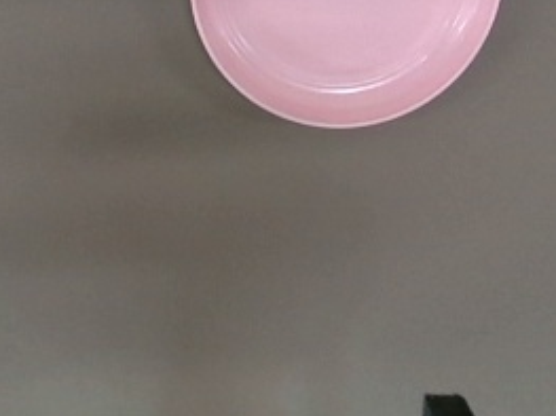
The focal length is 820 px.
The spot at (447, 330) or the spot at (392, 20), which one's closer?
The spot at (392, 20)
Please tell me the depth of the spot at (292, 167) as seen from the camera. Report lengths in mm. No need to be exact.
About 595 mm
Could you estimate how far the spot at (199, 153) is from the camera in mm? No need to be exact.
About 585 mm
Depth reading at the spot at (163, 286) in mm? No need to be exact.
About 637 mm
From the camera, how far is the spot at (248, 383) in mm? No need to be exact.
About 686 mm
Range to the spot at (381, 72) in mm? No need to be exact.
About 557 mm
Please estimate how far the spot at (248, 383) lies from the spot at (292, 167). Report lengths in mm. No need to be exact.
About 196 mm
